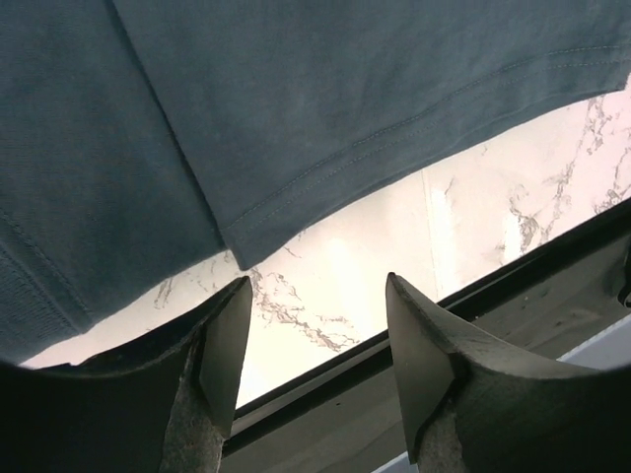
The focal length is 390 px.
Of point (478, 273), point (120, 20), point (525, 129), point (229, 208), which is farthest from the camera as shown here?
point (478, 273)

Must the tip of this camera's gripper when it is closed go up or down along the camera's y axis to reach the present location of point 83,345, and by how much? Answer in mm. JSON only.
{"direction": "down", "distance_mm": 28}

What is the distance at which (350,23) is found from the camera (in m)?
0.139

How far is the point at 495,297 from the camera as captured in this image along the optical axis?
272 millimetres

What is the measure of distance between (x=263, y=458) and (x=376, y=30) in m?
0.258

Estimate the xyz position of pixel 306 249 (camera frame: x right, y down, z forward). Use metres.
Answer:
(-0.007, 0.006, 0.188)

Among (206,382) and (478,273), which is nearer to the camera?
(206,382)

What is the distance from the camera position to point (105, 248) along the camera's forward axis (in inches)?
5.04

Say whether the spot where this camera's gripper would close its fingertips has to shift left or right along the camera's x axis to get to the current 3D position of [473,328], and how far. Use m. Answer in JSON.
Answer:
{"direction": "right", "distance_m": 0.039}

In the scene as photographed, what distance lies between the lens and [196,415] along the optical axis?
85mm

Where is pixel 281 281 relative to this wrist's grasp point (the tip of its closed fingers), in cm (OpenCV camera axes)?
(-1.8, 0.3, 4.2)

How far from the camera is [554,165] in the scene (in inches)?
8.93

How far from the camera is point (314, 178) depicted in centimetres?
16.3

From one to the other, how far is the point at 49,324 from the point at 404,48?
16.1 cm

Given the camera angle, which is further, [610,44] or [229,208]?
[610,44]

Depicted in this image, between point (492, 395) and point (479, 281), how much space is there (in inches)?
8.43

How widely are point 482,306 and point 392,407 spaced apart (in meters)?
0.099

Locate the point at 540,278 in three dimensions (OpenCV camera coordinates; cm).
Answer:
(16.2, 3.0, 28.3)

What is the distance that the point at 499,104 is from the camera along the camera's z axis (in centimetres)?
17.8

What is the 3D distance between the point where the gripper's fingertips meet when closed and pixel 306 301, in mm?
57

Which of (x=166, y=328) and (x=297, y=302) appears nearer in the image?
(x=166, y=328)

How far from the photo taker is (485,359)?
73 mm

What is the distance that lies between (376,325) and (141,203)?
0.508 feet

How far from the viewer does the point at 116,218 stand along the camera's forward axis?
128 mm

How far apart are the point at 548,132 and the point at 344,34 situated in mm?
139

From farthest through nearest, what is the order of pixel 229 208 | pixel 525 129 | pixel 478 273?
pixel 478 273, pixel 525 129, pixel 229 208

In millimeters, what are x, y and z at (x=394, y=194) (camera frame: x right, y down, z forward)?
(37, -22, 192)
